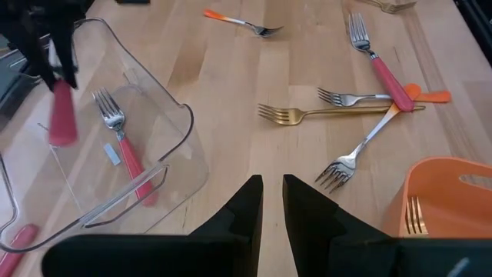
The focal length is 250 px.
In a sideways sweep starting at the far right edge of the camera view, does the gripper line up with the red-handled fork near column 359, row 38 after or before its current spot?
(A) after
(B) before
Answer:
B
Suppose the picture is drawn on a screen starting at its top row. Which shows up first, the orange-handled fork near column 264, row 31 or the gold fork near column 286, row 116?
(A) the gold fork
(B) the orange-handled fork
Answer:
B
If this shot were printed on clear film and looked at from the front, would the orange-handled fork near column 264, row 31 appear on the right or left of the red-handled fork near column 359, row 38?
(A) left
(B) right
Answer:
A
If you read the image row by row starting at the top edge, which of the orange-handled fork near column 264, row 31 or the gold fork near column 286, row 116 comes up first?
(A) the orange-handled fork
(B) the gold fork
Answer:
A
